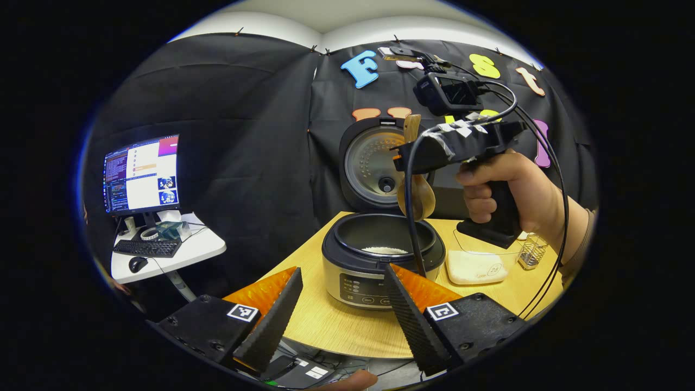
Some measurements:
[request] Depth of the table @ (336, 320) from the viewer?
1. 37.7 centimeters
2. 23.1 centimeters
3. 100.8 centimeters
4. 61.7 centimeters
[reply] 2.
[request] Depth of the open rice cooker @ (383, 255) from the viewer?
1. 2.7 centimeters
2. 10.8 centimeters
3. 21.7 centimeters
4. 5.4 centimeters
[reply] 3.
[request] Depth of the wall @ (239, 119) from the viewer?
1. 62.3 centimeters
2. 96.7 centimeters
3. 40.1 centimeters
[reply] 1.
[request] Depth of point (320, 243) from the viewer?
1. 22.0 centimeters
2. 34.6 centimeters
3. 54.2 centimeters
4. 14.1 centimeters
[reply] 3.
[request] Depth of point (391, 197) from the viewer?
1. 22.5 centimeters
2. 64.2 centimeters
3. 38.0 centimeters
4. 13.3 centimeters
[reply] 3.
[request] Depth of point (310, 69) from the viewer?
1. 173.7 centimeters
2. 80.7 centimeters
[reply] 2.
